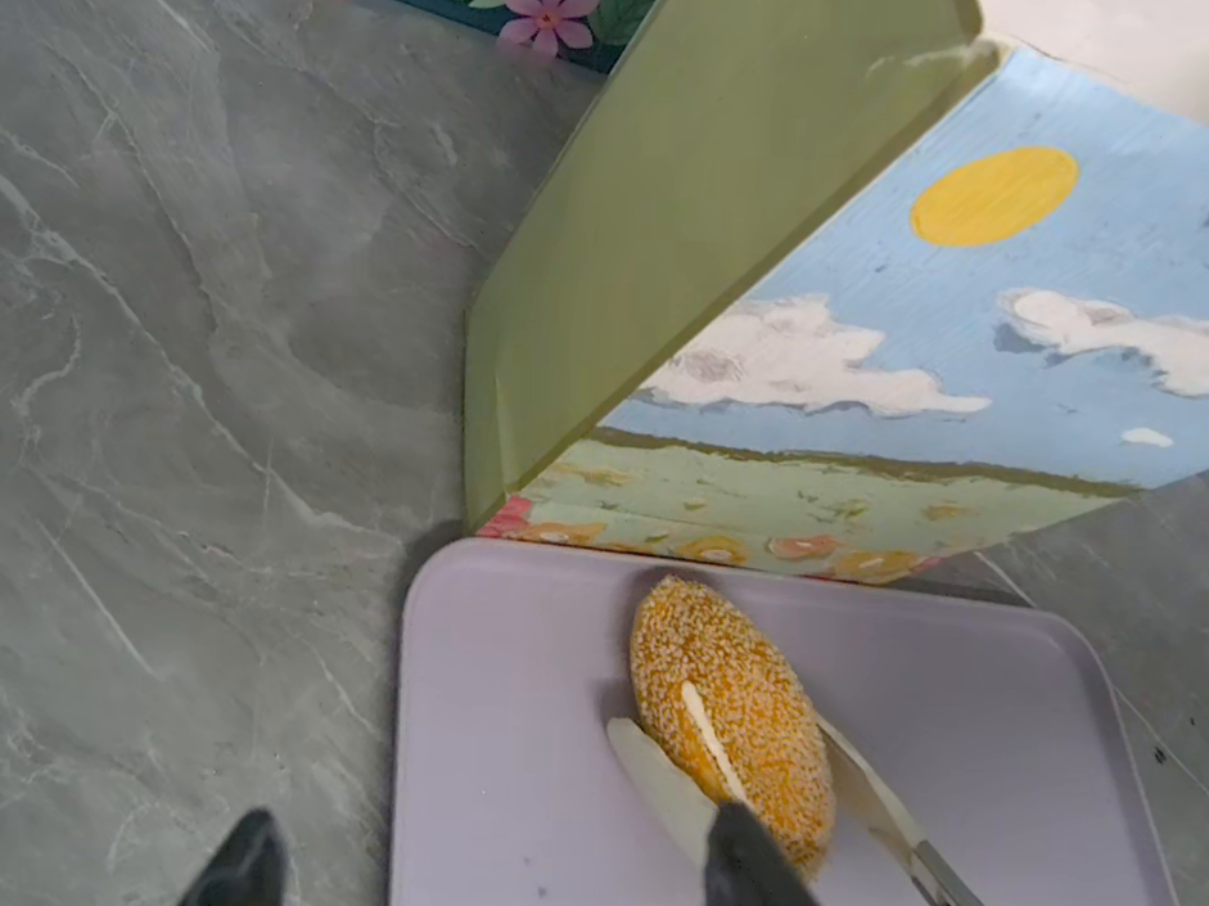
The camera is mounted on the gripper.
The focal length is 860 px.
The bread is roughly 5.5 centimeters across.
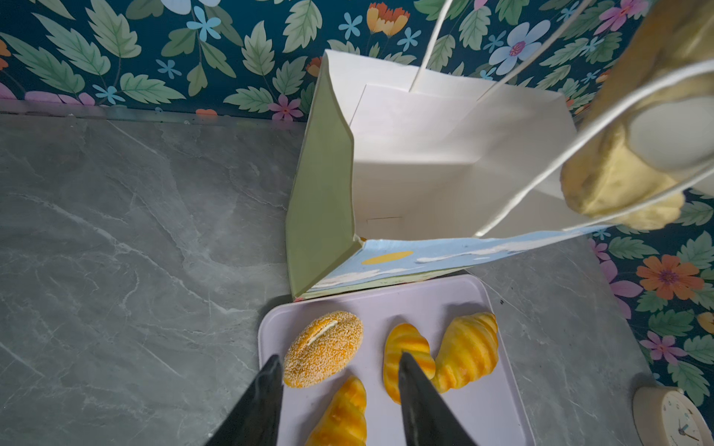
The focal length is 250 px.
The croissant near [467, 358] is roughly 8.2 centimeters across.
